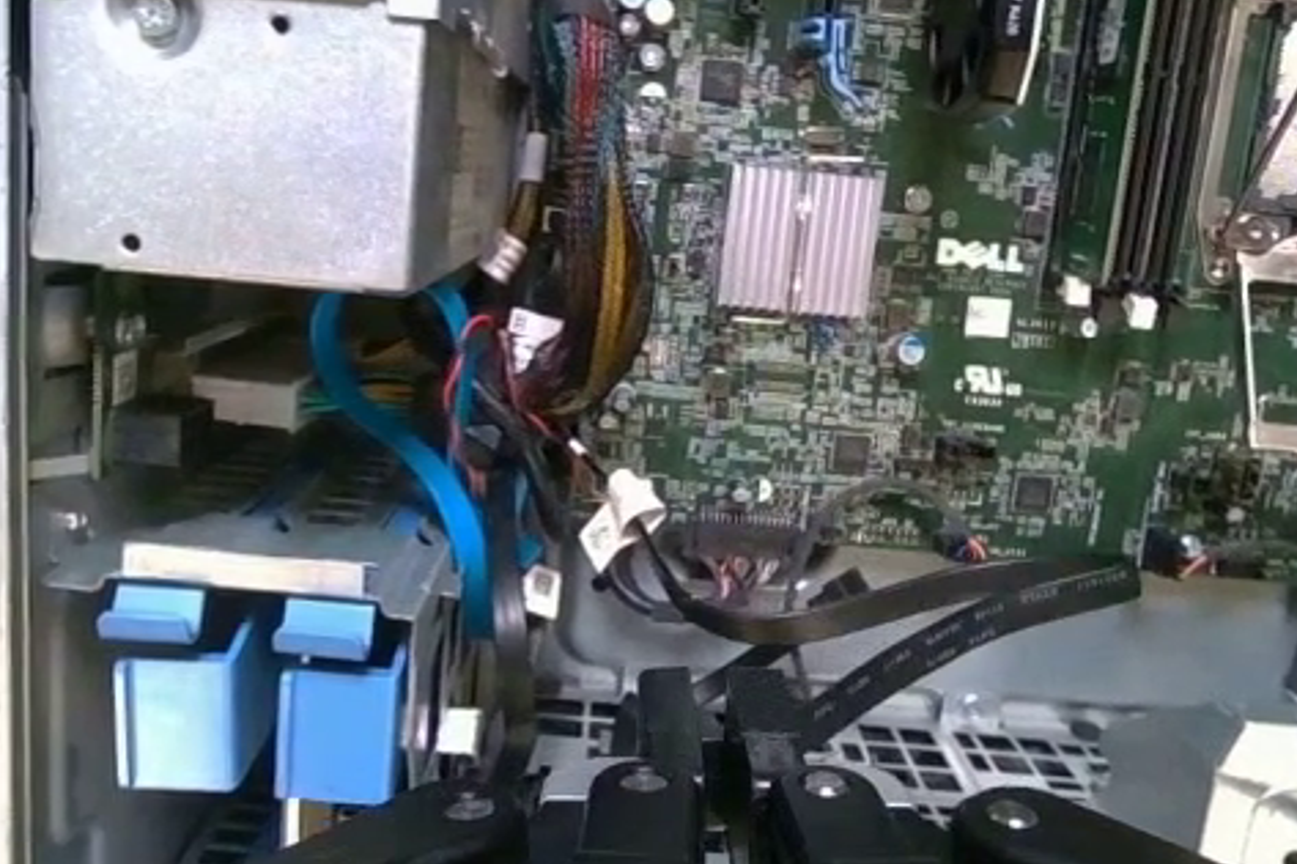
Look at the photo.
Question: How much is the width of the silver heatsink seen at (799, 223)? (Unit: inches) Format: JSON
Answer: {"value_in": 1.7}

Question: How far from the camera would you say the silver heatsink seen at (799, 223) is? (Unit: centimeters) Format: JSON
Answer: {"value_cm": 30.9}

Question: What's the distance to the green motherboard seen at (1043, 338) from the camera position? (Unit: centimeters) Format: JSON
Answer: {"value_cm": 32.2}

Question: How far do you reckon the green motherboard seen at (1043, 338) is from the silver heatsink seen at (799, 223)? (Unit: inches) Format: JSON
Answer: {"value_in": 3.3}

